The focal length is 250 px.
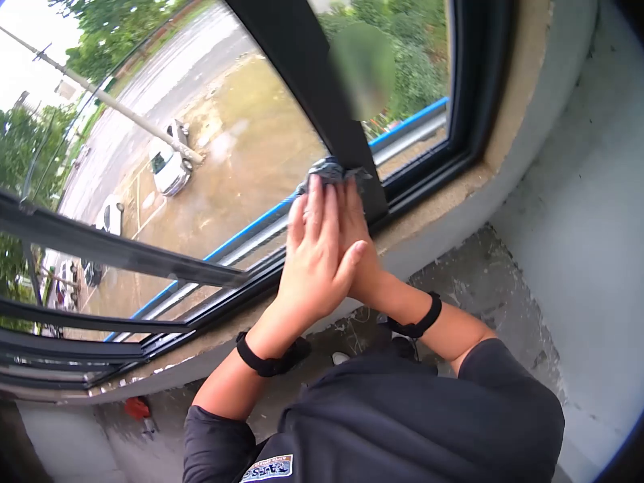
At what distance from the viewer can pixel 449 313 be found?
357 mm

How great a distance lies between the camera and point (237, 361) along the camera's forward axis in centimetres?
29.4

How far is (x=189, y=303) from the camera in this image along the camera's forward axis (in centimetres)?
70.9

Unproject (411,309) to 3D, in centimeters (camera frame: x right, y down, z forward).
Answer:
(13.6, 10.4, 35.0)

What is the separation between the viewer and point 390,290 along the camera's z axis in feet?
1.14

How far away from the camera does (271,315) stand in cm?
30.0

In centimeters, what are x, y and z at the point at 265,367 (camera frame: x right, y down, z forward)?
(-7.1, 16.5, 28.9)

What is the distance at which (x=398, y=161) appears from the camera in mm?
574

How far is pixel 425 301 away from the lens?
358 mm

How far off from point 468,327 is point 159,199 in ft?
33.62

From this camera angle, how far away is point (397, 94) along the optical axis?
4558 millimetres

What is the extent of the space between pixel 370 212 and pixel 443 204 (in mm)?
175

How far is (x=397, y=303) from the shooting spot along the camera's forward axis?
0.35 meters

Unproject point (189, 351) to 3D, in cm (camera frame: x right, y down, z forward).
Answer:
(-41.2, 35.5, 65.2)

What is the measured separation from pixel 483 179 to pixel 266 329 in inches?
21.83
